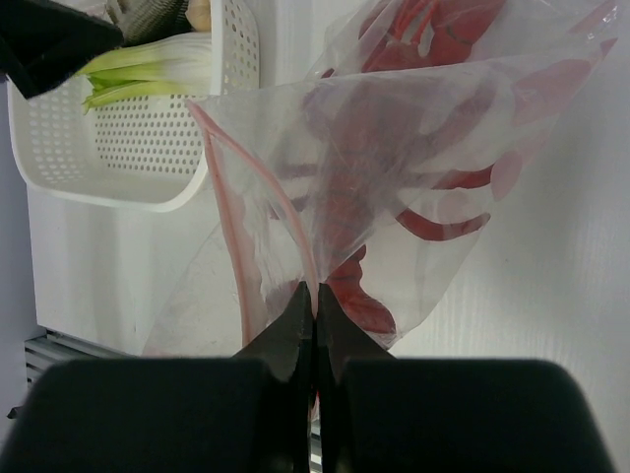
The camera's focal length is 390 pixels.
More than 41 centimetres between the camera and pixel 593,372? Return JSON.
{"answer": false}
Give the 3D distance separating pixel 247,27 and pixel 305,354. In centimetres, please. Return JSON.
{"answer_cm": 35.4}
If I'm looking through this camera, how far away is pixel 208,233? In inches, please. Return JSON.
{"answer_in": 17.5}
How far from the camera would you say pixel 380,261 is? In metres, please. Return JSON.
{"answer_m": 0.337}
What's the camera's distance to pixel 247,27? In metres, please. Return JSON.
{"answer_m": 0.353}
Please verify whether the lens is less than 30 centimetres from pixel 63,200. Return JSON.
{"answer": false}
